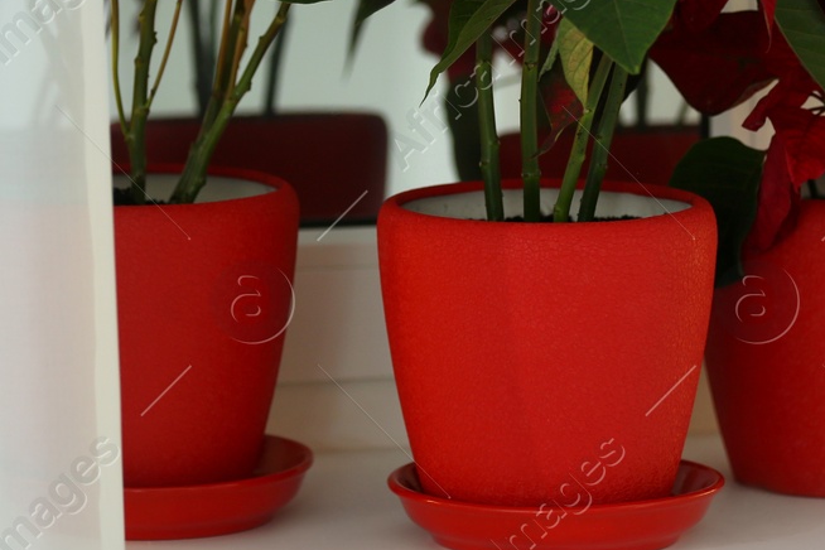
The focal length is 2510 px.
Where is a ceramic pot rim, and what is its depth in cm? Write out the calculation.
Location: (611, 188)
Edges: (380, 213), (707, 204)
Size in the image = √((707 − 380)² + (213 − 204)²) = 327 px
True size ≈ 14.2 cm
Distance from the camera = focal length × true size ÷ size in the image = 2510 × 14.2 ÷ 327 = 109.0 cm
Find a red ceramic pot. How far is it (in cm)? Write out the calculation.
Location: (548, 339)
Edges: (386, 332), (705, 345)
Size in the image = √((705 − 386)² + (345 − 332)²) = 319 px
True size ≈ 13.2 cm
Distance from the camera = focal length × true size ÷ size in the image = 2510 × 13.2 ÷ 319 = 103.9 cm
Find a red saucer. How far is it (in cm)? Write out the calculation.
Location: (560, 521)
Edges: (414, 521), (705, 514)
Size in the image = √((705 − 414)² + (521 − 514)²) = 291 px
True size ≈ 12.1 cm
Distance from the camera = focal length × true size ÷ size in the image = 2510 × 12.1 ÷ 291 = 104.4 cm
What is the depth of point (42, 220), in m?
0.92
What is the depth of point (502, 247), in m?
1.03
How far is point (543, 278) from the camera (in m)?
1.02
